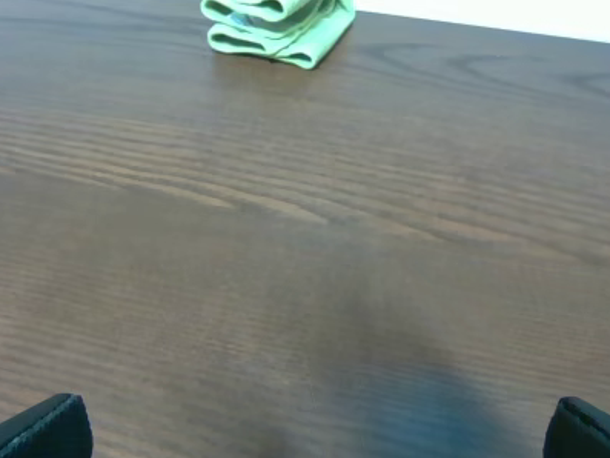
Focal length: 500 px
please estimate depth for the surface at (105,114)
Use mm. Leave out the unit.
399

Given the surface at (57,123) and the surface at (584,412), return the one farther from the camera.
surface at (57,123)

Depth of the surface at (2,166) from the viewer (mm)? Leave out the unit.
348

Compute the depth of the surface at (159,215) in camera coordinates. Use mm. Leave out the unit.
319

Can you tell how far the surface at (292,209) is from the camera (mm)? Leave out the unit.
328

